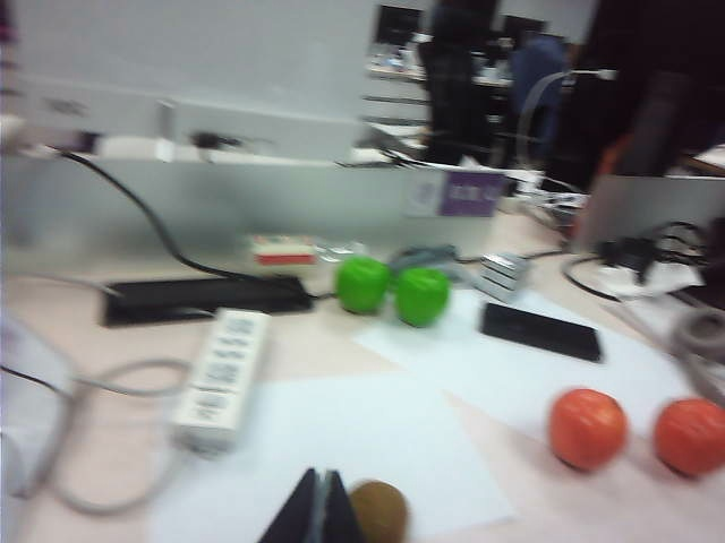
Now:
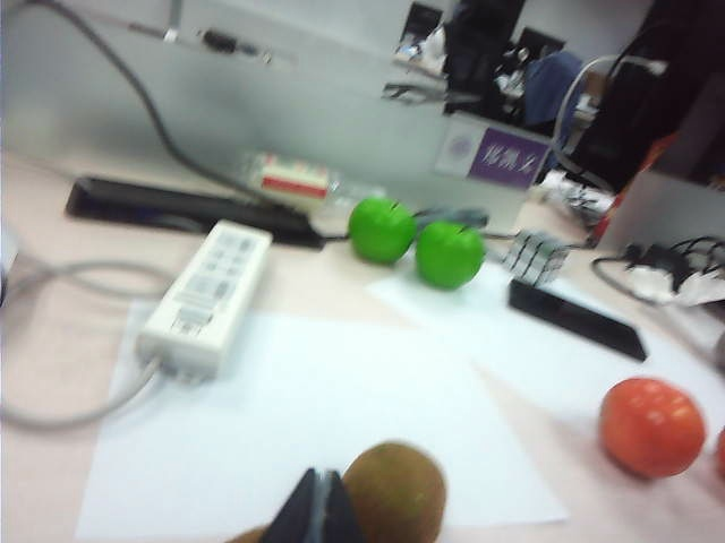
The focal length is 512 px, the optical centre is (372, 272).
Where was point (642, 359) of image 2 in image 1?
[597, 360]
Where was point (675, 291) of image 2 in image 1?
[640, 283]
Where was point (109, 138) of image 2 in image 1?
[125, 246]
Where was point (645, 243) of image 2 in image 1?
[617, 238]
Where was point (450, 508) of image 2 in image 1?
[421, 523]
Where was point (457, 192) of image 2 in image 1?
[428, 230]
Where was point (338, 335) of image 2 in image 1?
[329, 389]
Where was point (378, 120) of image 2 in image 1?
[347, 185]
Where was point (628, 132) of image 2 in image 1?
[587, 137]
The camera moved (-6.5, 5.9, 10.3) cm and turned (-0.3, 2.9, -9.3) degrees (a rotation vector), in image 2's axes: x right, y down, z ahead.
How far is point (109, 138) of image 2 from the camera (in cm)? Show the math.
Match in image 1: (125, 246)
Lens distortion: small
With the camera's turn undone = (125, 246) rotated by (0.3, -2.9, 9.3) degrees = (100, 200)
Disparity in y = 200 − 138 = 62 px
Pixels from centre = 200 − 272 = -72 px
Depth = (focal length × move down − pixels from centre × move ahead) / disparity = (512 × 5.9 − (-72) × 10.3) / 62 = (3020.8 − (-741.6)) / 62 = 3762.4 / 62 = 60.7 cm
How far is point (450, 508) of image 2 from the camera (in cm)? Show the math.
Match in image 1: (421, 523)
Lens distortion: small
With the camera's turn undone = (421, 523) rotated by (0.3, -2.9, 9.3) degrees = (354, 522)
Disparity in x = 354 − 450 = -96 px
Pixels from centre = 354 − 372 = -18 px
Depth = (focal length × move right − pixels from centre × move ahead) / disparity = (512 × (-6.5) − (-18) × 10.3) / (-96) = (-3328 − (-185.4)) / (-96) = -3142.6 / (-96) = 32.7 cm
